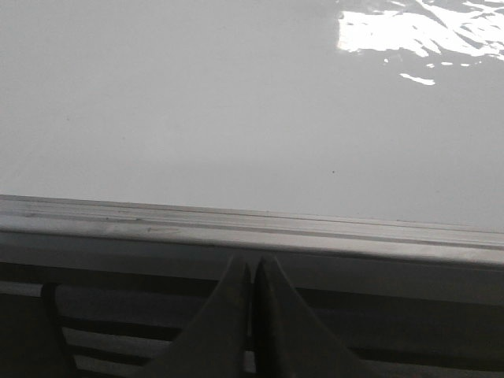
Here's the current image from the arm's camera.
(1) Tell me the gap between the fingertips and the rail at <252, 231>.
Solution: 8.0 centimetres.
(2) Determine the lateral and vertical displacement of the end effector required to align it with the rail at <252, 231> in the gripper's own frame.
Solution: Right 0.1 centimetres; down 2.5 centimetres.
